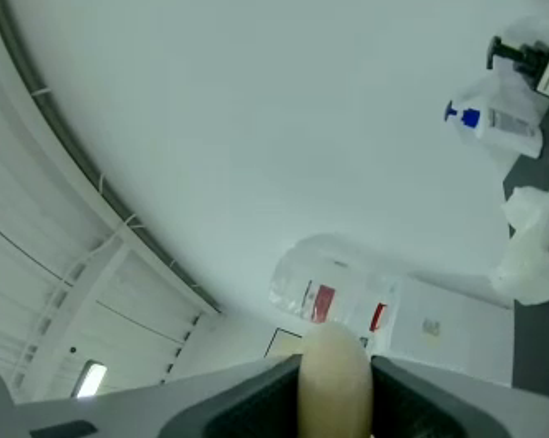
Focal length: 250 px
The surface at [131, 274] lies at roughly 2119 mm from the camera.
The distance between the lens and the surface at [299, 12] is 378 mm.
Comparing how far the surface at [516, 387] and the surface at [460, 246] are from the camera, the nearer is the surface at [516, 387].
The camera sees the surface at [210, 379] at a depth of 78 mm.
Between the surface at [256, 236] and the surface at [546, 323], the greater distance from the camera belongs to the surface at [256, 236].
